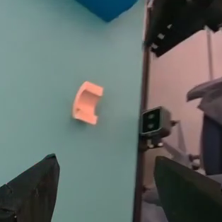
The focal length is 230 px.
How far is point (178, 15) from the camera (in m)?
0.237
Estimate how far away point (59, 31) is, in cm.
37.1
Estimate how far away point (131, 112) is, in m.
0.407
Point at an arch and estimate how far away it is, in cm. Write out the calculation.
Position in the image: (87, 102)
Opposite edges: (83, 121), (91, 82)
Size in pixels = √((91 - 83)² + (121 - 82)²) = 40 px
Actual size ≈ 5.9 cm
Depth = focal length × actual size / size in pixels = 230 × 5.9 / 40 = 33.9 cm
